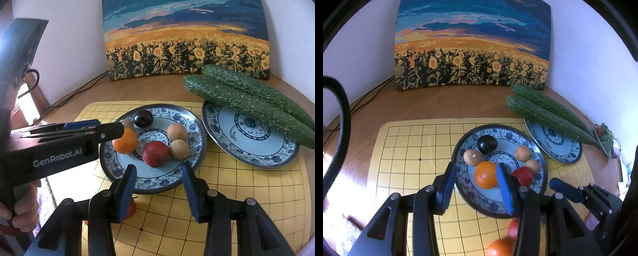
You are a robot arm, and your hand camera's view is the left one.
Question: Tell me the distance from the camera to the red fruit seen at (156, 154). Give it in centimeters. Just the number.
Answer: 14

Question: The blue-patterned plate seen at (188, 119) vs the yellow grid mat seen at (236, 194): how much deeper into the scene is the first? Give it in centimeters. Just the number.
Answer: 8

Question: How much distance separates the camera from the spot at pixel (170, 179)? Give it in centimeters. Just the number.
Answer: 14

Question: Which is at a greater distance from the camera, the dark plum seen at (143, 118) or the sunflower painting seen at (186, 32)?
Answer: sunflower painting

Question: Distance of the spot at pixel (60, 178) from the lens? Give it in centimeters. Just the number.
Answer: 17

